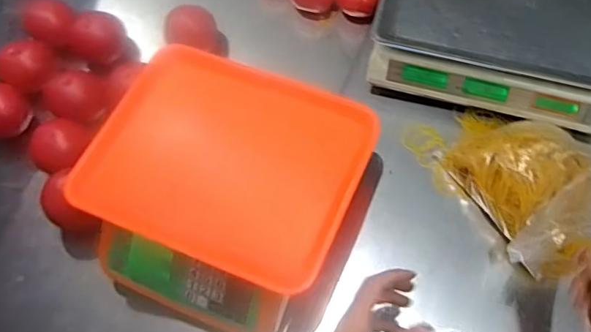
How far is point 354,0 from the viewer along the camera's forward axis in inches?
31.40

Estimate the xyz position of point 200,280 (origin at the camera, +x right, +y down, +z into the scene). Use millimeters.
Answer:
(-105, 129, 619)

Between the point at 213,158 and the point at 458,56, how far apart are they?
1.126 feet

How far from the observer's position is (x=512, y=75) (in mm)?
668

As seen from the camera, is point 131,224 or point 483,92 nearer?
point 131,224

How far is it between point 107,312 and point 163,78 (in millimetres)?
291

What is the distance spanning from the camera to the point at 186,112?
636 mm

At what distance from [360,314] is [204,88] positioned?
320mm

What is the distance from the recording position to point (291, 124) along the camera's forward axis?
2.060 feet

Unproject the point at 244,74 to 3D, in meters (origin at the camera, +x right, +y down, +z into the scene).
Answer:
(-0.059, -0.109, 0.639)

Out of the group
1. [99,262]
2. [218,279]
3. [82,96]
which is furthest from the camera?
[82,96]

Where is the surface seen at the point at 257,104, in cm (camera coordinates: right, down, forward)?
(-4.4, -7.3, 63.6)

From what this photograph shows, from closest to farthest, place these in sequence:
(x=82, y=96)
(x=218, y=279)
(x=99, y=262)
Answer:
(x=218, y=279) → (x=99, y=262) → (x=82, y=96)

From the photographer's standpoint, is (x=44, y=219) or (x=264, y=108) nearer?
(x=264, y=108)

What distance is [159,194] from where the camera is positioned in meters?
0.623

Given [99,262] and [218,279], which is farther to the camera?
[99,262]

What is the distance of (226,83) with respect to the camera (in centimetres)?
63.7

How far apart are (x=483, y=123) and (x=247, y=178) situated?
351 mm

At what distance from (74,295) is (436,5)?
0.590 metres

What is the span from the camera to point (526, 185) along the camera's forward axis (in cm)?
61.2

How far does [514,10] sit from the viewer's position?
0.684m

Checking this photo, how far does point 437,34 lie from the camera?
69.3cm

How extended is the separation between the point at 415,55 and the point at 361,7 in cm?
14.6
